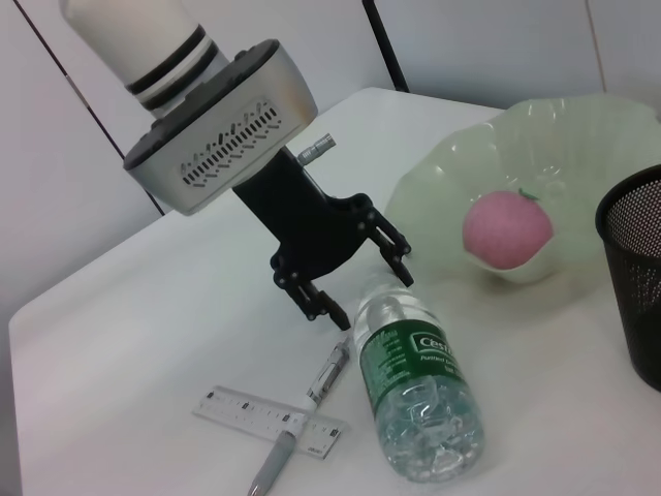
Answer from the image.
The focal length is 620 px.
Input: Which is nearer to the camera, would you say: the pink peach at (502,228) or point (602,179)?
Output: pink peach at (502,228)
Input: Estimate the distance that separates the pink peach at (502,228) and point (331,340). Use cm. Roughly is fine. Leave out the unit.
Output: 16
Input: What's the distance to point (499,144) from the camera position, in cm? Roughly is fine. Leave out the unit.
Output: 56
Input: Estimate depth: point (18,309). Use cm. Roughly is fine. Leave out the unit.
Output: 83
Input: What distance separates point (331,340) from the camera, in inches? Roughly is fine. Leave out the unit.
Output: 20
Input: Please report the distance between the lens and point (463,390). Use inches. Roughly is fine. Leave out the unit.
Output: 14
